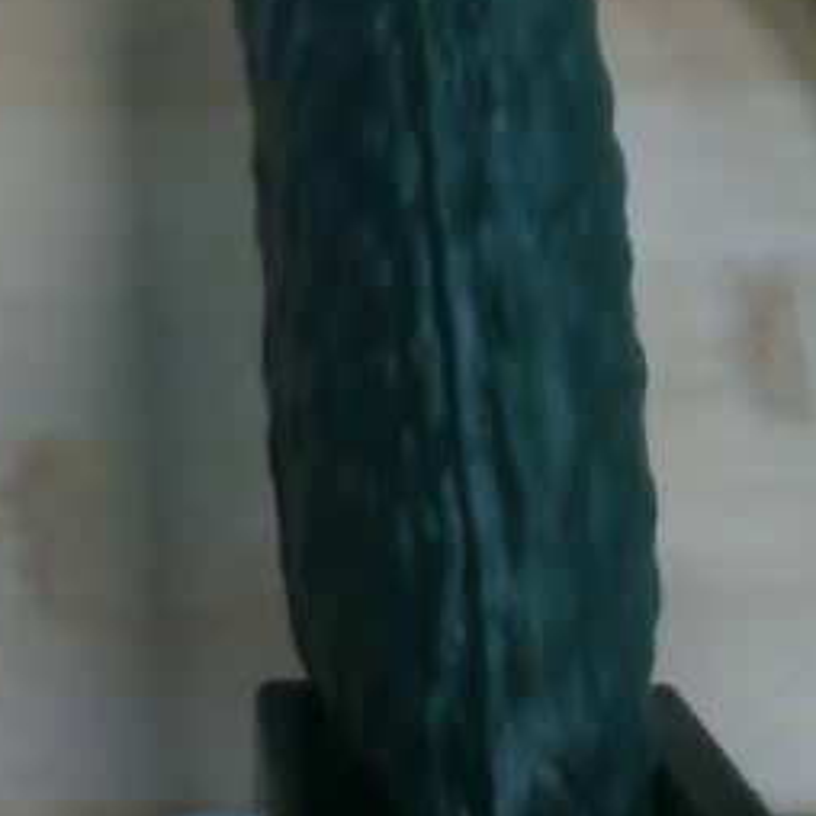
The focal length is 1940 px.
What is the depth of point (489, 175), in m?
0.158
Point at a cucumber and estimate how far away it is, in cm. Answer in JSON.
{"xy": [454, 358], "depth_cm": 15.5}
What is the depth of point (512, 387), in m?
0.154
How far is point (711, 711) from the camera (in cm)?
24.0
